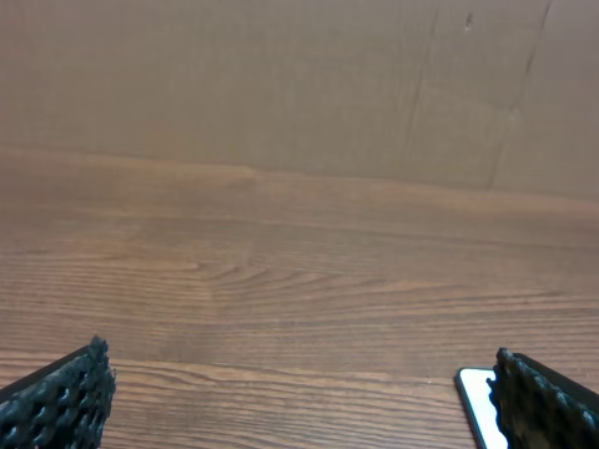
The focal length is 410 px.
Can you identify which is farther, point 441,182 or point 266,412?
point 441,182

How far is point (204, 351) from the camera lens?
1.018ft

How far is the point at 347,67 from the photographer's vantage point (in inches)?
21.62

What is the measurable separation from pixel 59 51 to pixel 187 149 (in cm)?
20.5

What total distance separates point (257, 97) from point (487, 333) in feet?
1.366

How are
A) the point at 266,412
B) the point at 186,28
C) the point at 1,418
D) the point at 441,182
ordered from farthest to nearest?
the point at 441,182 → the point at 186,28 → the point at 266,412 → the point at 1,418

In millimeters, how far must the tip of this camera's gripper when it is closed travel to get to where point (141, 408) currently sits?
216

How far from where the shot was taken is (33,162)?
570 millimetres

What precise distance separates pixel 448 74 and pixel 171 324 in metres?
0.477

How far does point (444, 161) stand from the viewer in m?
0.615

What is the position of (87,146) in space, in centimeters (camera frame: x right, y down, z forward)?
(-31.5, -11.6, 60.8)

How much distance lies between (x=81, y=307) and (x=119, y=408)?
0.368 feet

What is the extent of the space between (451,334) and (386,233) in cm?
16.4

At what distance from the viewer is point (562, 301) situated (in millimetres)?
397

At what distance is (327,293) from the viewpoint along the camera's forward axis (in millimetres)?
380

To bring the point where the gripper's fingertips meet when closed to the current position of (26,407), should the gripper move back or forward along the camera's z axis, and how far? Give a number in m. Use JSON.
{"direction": "back", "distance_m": 0.027}

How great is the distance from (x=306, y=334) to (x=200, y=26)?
0.420 metres

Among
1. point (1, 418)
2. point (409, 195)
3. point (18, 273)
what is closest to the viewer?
point (1, 418)

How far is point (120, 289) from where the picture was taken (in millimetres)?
362

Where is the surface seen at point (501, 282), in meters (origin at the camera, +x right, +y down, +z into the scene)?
(0.210, 0.060, 0.416)

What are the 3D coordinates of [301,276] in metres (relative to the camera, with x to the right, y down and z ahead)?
(0.002, 0.051, 0.400)

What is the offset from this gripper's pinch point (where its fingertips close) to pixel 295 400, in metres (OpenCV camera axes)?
(-0.004, 0.088, 0.183)

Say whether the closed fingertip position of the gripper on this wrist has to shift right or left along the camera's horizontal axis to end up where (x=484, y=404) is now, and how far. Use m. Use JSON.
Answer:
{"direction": "right", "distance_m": 0.130}

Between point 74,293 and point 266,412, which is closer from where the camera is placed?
point 266,412

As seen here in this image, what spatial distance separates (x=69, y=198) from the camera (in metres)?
0.494

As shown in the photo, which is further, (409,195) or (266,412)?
(409,195)

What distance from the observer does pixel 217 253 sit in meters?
0.421
